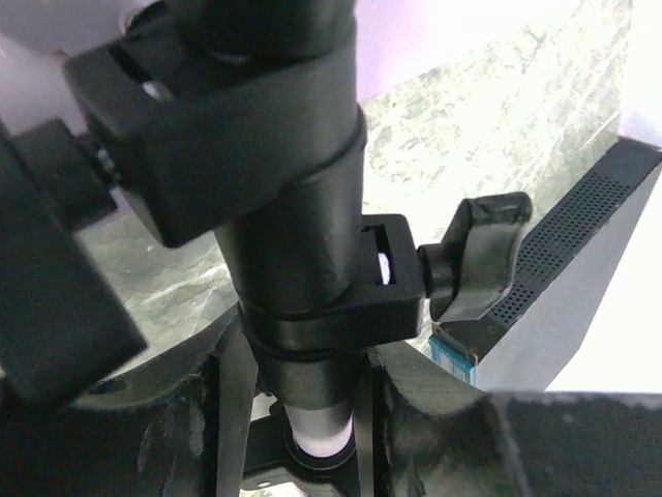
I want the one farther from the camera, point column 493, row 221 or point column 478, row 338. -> Point column 478, row 338
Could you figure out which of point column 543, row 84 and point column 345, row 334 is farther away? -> Point column 543, row 84
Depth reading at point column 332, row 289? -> 0.070 m
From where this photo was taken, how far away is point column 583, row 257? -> 0.407 m
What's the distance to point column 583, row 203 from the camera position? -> 0.413 m
